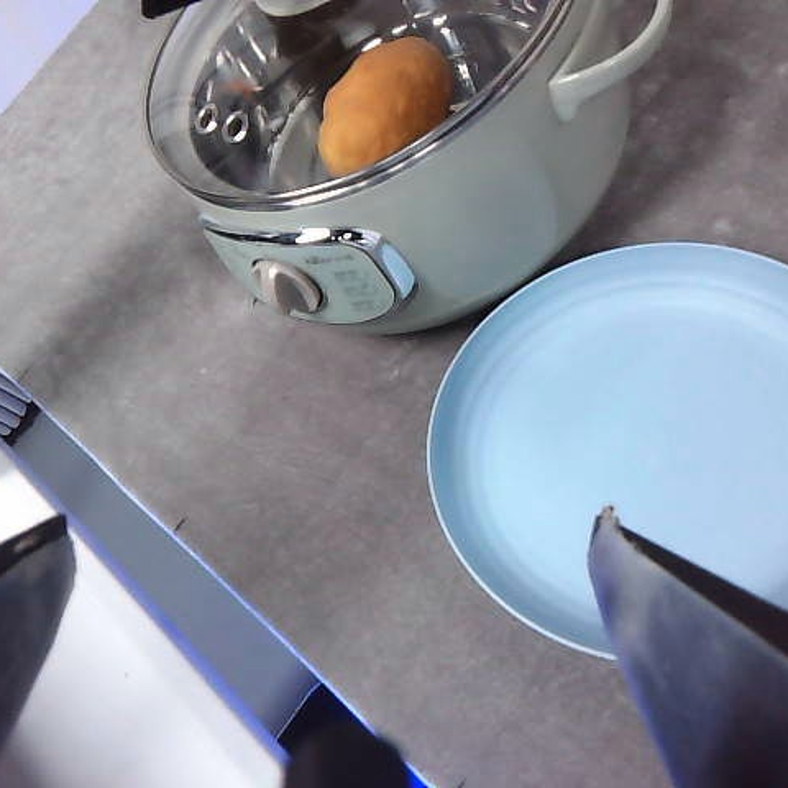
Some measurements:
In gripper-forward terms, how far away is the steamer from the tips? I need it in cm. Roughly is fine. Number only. 23
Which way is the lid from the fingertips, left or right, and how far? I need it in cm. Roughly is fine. 3 left
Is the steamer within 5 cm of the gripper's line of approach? No
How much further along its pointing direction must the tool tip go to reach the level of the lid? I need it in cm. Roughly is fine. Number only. 39
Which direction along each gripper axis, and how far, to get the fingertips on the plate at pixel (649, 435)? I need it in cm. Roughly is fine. 15 right, 7 down and 20 forward
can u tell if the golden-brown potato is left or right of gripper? right
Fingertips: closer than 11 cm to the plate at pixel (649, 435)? No
